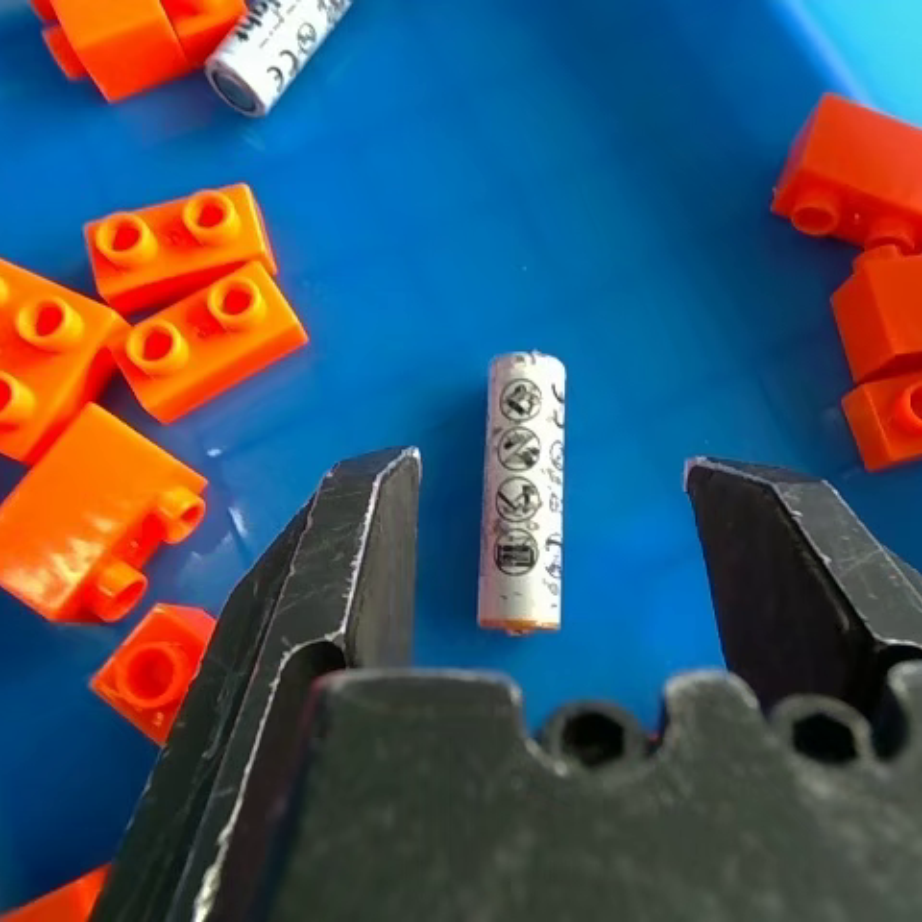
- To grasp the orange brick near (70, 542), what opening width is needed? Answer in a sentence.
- For the orange brick near (70, 542), the width is 0.03 m.
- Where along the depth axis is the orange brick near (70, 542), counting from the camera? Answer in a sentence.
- The orange brick near (70, 542) is at a depth of 0.11 m.
